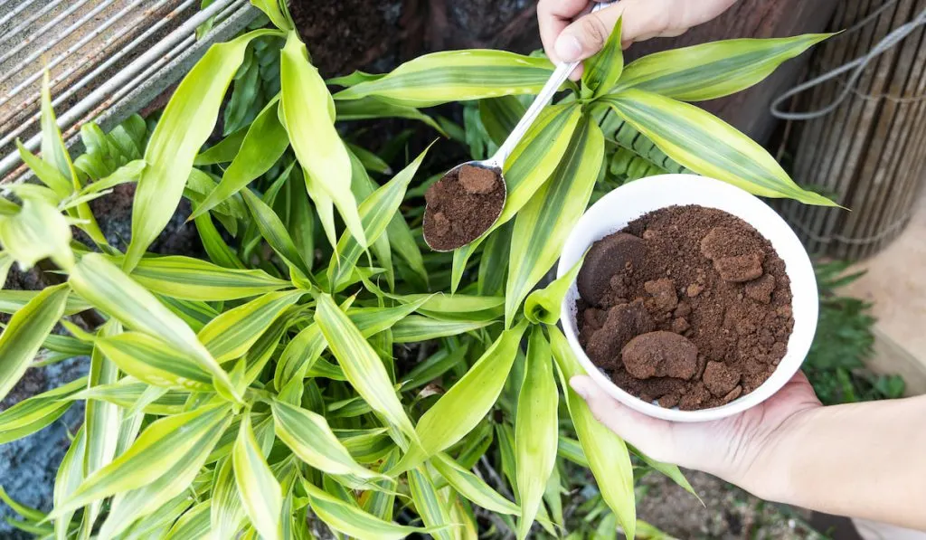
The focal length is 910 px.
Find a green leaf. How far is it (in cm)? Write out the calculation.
Pixel: (708, 145)
Edges: (609, 94), (831, 205)
Apparent span = √((831 − 609)² + (205 − 94)²) = 248 px
Real span ≈ 12.5 cm
Distance from the camera = focal length × real span / apparent span = 910 × 12.5 / 248 = 45.9 cm
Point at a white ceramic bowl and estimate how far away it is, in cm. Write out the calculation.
Pixel: (712, 198)
Edges: (591, 205), (807, 352)
Apparent span = √((807 − 591)² + (352 − 205)²) = 261 px
Real span ≈ 13.1 cm
Distance from the camera = focal length × real span / apparent span = 910 × 13.1 / 261 = 45.7 cm
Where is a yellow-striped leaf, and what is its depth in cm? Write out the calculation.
Pixel: (182, 141)
Edges: (124, 265), (246, 33)
Apparent span = √((246 − 124)² + (265 − 33)²) = 262 px
Real span ≈ 11.8 cm
Distance from the camera = focal length × real span / apparent span = 910 × 11.8 / 262 = 41.0 cm
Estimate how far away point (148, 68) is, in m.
0.477
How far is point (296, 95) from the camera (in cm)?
42.3
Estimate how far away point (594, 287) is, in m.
0.468
